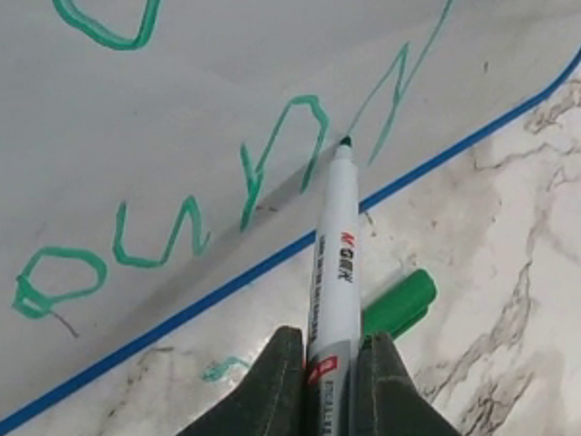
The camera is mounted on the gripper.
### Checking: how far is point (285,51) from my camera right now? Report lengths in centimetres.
15.6 centimetres

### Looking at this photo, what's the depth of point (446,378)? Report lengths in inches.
9.8 inches

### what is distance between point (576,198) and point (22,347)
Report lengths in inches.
8.3 inches

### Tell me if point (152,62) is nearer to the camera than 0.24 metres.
yes

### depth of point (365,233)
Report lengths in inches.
9.7 inches

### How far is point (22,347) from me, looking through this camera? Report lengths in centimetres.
16.9 centimetres

